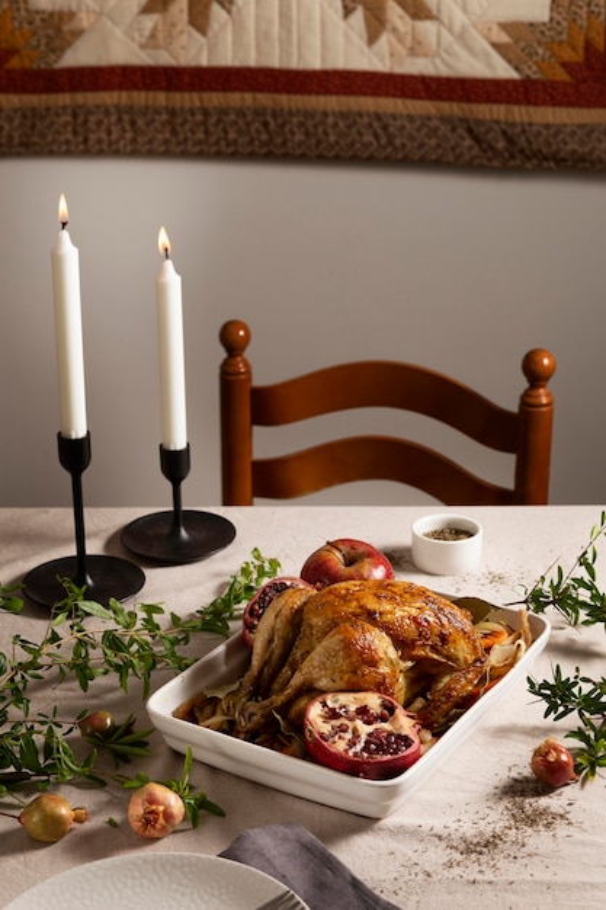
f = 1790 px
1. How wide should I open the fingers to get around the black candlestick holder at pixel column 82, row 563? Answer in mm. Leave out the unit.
109
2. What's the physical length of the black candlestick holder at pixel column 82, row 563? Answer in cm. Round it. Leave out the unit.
16
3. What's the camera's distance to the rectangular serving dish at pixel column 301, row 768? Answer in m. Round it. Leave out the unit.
1.35
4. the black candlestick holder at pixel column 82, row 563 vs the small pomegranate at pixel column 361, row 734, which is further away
black candlestick holder
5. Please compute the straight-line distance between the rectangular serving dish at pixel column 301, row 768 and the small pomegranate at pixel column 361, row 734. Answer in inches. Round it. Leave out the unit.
2
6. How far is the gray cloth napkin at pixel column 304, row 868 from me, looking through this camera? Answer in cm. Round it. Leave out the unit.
128
